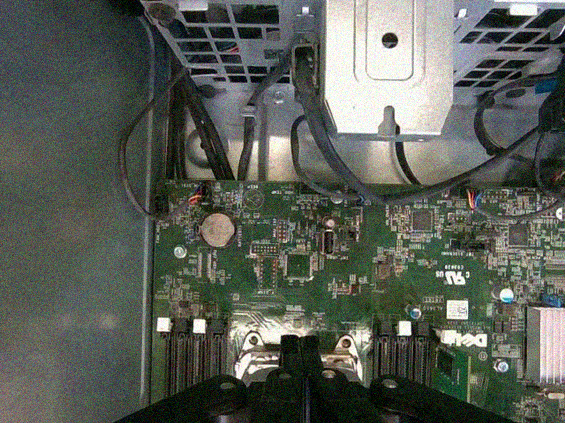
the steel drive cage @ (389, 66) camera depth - 13.1 centimetres
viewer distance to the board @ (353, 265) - 21.0 centimetres
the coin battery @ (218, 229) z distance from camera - 20.7 centimetres
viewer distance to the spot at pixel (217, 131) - 22.3 centimetres
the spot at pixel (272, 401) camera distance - 9.4 centimetres
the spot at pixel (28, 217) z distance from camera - 11.1 centimetres
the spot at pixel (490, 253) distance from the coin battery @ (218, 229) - 16.3 centimetres
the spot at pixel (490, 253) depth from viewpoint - 20.9 centimetres
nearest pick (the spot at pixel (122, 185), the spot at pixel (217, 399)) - the spot at pixel (217, 399)
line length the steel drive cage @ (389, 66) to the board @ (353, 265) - 11.8 centimetres
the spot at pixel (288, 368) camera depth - 11.7 centimetres
